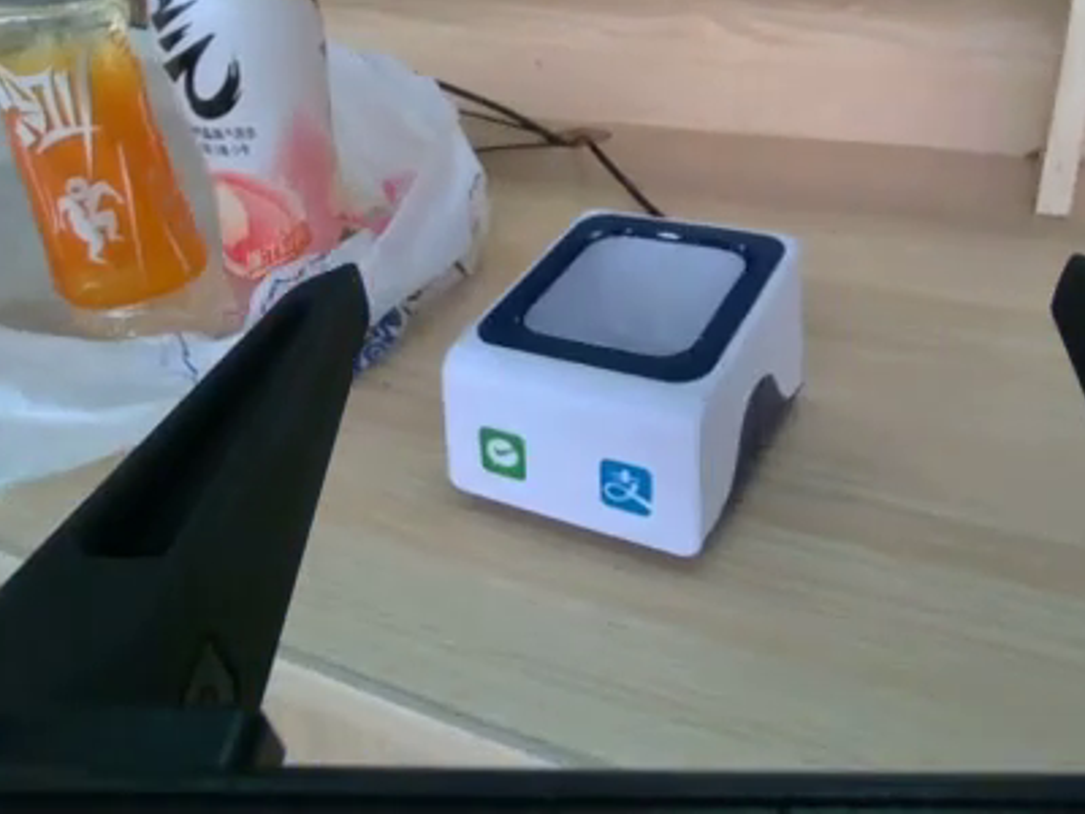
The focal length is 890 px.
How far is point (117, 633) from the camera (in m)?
0.066
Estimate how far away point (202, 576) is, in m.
0.075
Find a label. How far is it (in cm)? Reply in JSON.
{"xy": [117, 226], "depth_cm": 41.7}
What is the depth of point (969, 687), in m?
0.248
